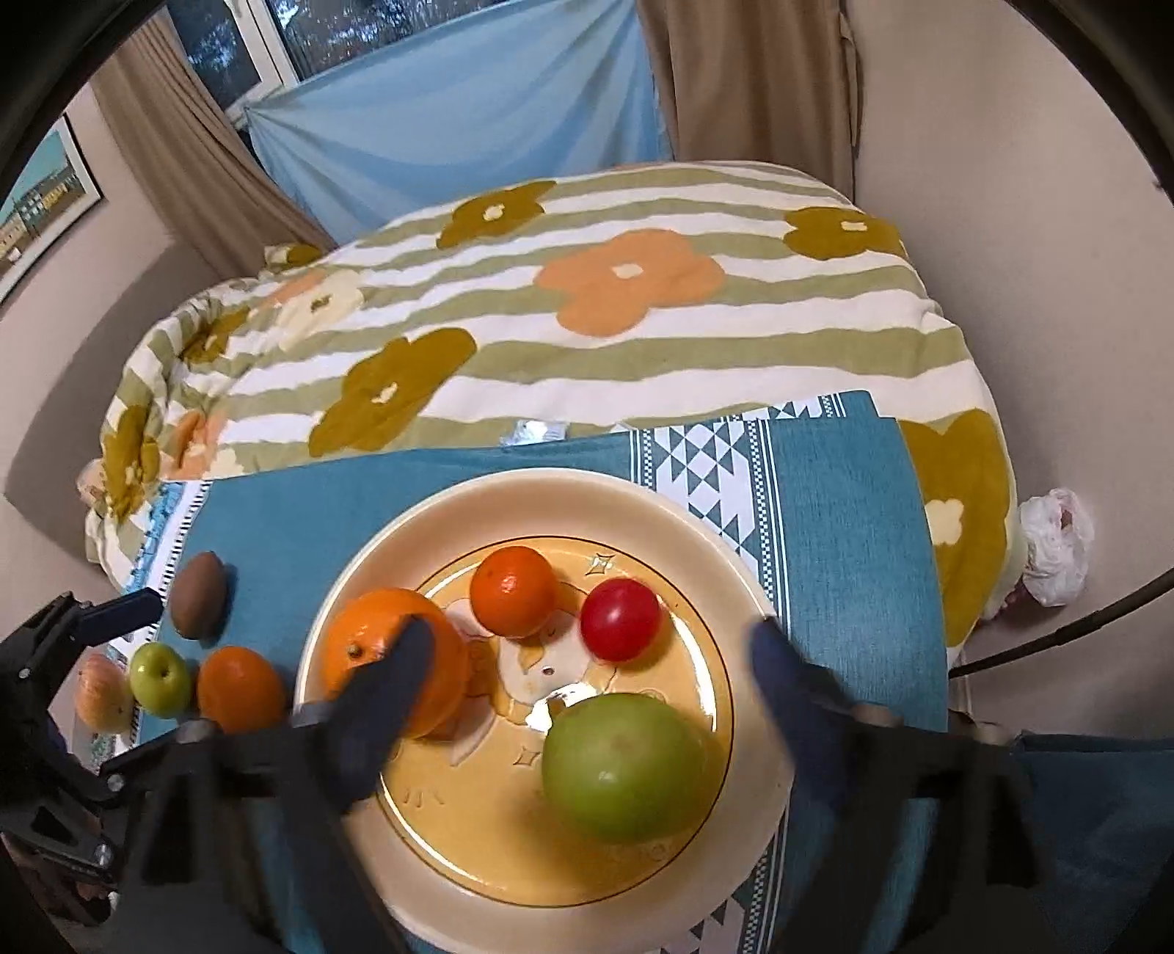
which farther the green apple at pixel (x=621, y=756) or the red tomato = the red tomato
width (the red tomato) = 29 mm
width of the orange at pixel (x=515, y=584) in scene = 33 mm
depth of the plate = 139 mm
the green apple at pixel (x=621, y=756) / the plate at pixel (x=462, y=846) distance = 96 mm
